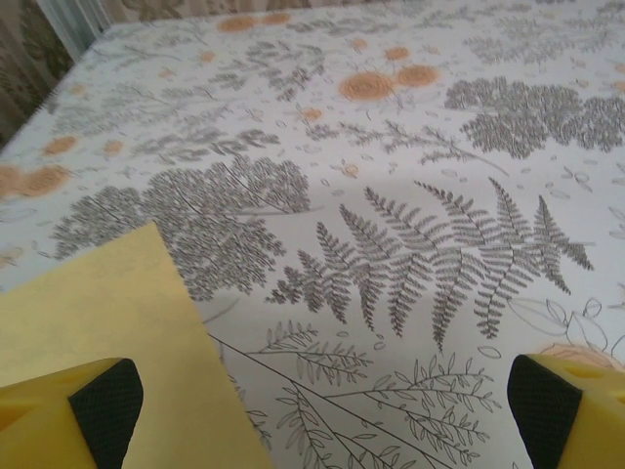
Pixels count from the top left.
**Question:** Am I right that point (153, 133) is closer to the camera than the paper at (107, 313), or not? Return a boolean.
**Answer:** false

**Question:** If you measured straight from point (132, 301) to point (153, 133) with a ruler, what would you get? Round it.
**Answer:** My estimate is 0.14 m.

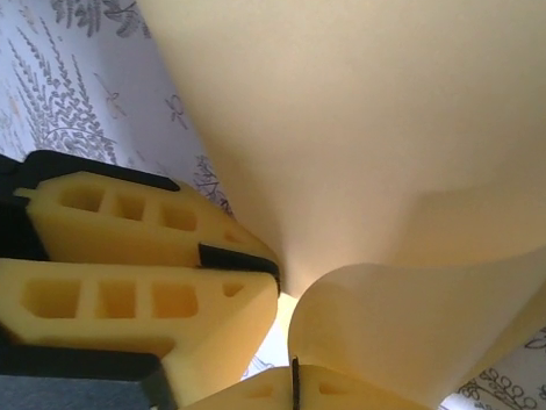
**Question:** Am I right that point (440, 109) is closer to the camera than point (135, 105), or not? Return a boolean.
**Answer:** true

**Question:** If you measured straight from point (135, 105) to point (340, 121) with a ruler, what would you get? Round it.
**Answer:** My estimate is 0.09 m.

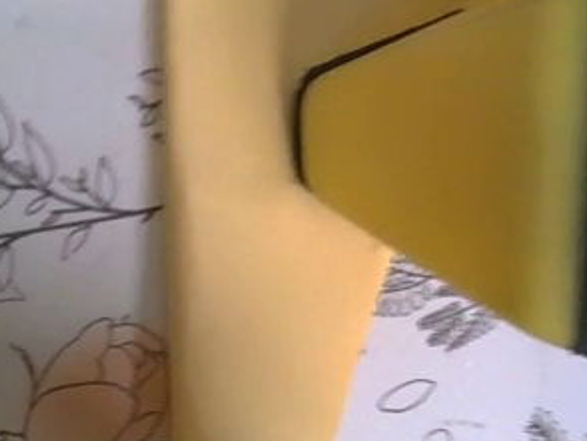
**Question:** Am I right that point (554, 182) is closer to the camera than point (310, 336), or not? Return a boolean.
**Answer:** true

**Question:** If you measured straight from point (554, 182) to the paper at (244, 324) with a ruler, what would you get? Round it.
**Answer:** My estimate is 0.04 m.

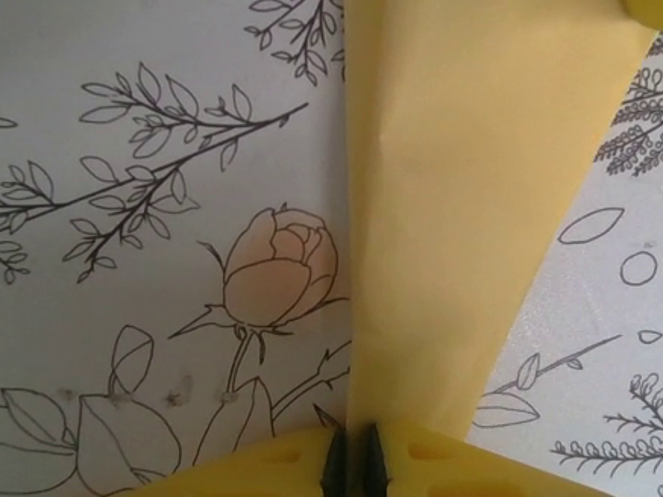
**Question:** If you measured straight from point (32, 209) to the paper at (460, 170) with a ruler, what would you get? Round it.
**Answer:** My estimate is 0.06 m.

